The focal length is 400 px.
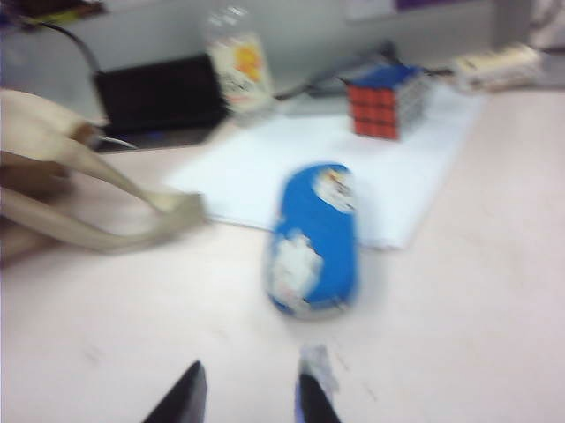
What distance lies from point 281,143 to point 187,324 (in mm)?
268

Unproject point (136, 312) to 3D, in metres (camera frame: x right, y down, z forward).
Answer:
(-0.114, 0.077, 0.304)

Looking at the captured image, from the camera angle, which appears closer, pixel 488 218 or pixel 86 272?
pixel 488 218

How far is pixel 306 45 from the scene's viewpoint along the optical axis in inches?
22.84

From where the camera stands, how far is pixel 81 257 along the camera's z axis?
384mm

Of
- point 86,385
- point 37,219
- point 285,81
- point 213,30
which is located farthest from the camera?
point 285,81

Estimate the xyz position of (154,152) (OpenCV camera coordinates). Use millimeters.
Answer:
(-186, -80, 560)

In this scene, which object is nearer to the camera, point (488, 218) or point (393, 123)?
point (488, 218)

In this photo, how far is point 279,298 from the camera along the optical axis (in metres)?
0.25

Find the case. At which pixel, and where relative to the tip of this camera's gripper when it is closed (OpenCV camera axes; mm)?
[313, 238], offset (27, -18, 176)

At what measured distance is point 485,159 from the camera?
0.36m

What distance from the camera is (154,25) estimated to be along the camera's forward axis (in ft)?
2.05

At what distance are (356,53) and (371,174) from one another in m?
0.26

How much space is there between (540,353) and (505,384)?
0.03 metres

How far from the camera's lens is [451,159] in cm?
37.1

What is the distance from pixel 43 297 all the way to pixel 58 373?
0.10 m

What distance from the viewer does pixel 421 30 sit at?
20.41 inches

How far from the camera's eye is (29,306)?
342 mm
